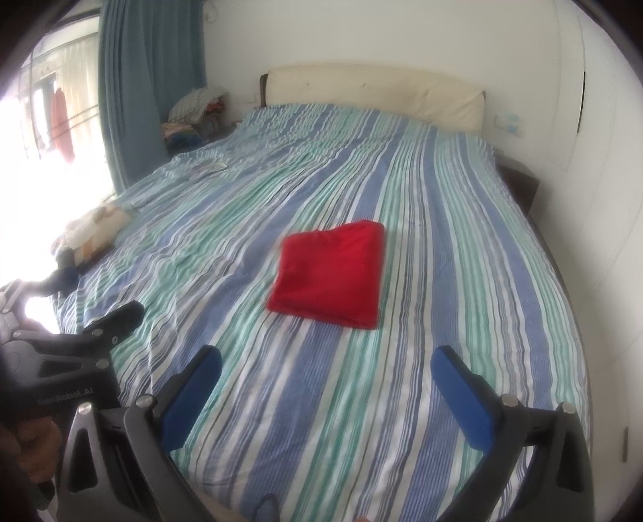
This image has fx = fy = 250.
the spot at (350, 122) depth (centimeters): 131.5
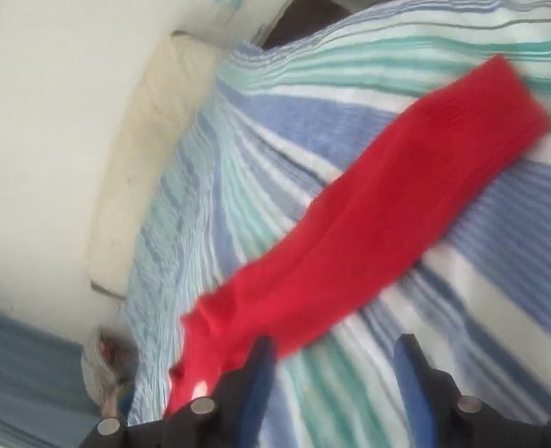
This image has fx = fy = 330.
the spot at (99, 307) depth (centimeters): 223.1
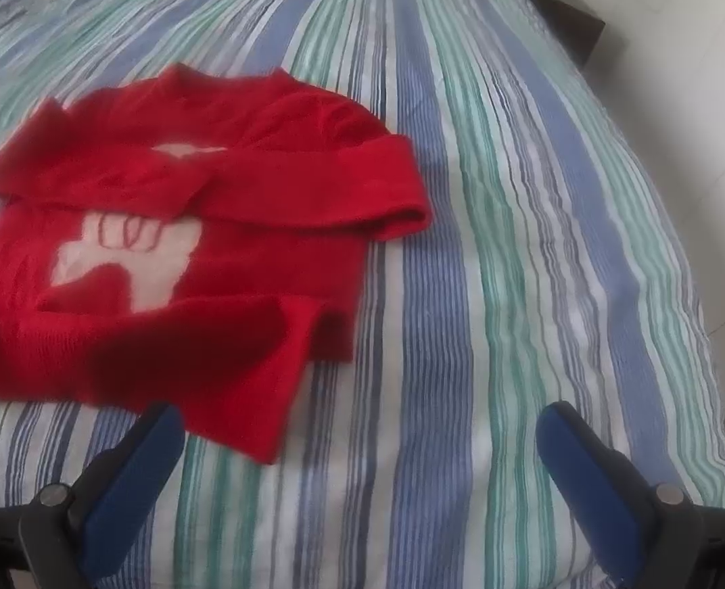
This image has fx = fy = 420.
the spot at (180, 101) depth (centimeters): 40.3
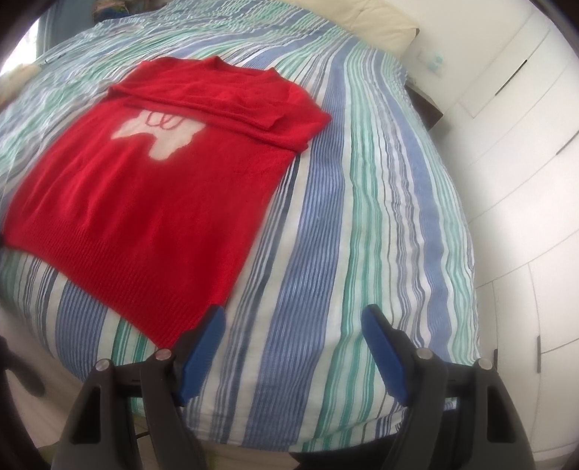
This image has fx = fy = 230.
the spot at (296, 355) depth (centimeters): 18.7
